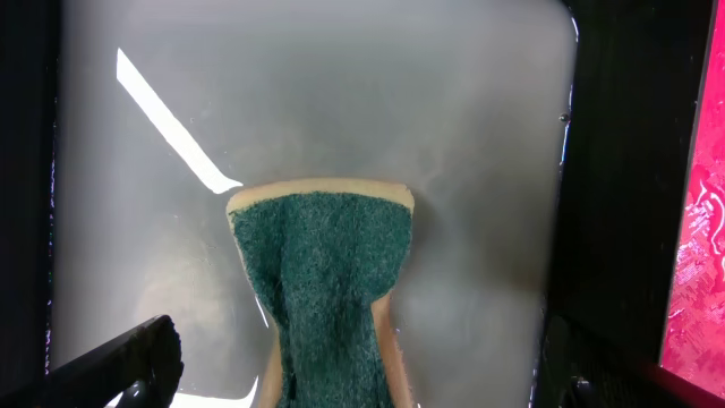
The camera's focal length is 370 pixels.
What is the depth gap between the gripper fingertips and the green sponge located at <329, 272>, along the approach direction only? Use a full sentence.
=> In the pointing direction, the distance still to close between the jaws and the green sponge located at <329, 272> is 1.6 cm.
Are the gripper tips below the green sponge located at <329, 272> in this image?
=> Yes.
